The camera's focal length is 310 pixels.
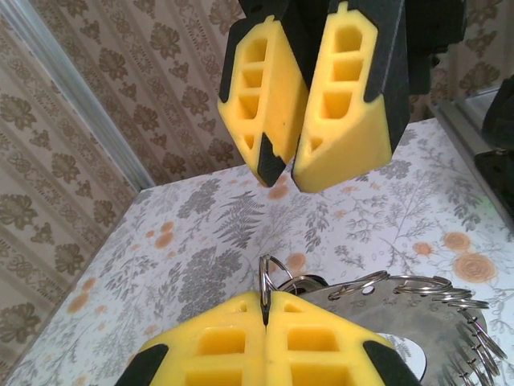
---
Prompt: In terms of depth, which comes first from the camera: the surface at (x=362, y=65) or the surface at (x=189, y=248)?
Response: The surface at (x=362, y=65)

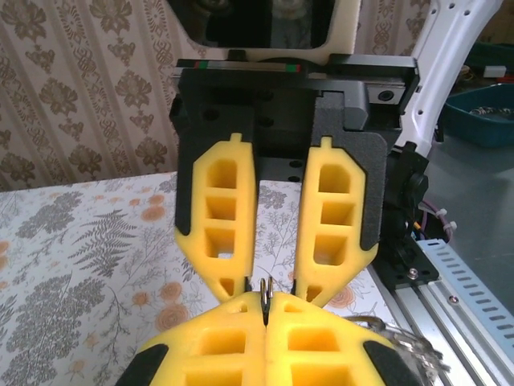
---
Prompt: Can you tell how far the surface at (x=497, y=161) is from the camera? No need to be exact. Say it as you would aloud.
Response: Six hundred eight millimetres

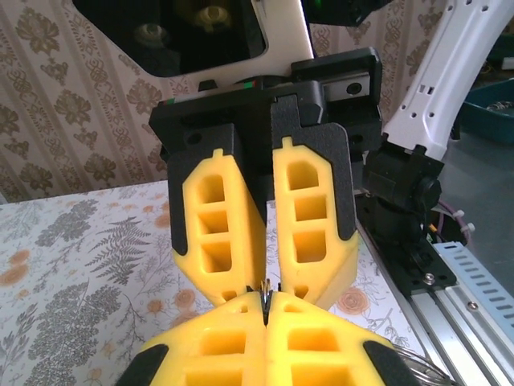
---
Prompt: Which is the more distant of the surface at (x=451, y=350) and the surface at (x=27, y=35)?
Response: The surface at (x=27, y=35)

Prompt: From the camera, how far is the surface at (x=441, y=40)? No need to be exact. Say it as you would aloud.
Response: Three hundred thirty-three millimetres

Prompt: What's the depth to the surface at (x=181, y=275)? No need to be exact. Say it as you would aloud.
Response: Four hundred thirty-nine millimetres

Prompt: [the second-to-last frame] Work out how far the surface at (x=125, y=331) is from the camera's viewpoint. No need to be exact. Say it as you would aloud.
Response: Three hundred sixty-one millimetres

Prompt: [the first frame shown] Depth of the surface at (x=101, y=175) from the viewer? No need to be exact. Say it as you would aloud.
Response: Seven hundred sixty-six millimetres

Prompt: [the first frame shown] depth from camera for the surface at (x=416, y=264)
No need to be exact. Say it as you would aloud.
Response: Three hundred seventy millimetres

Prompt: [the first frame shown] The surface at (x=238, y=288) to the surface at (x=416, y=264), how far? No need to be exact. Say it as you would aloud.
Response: Two hundred thirty-six millimetres

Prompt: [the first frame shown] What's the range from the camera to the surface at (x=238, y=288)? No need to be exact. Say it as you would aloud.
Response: Four hundred forty-four millimetres

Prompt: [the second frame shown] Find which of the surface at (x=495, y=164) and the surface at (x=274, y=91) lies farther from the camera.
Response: The surface at (x=495, y=164)

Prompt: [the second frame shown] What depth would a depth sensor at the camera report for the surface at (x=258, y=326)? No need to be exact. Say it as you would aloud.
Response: Seventy-one millimetres

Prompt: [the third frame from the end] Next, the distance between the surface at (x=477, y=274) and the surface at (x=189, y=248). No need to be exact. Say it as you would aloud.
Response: Four hundred twenty-four millimetres

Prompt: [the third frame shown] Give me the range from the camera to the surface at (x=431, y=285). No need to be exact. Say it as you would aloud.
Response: Three hundred seventy-six millimetres

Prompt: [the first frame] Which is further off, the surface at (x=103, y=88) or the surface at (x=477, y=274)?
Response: The surface at (x=103, y=88)

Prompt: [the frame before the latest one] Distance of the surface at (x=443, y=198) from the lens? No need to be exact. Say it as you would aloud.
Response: Five hundred twenty-six millimetres

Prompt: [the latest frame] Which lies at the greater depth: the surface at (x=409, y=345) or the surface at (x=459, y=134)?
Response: The surface at (x=459, y=134)

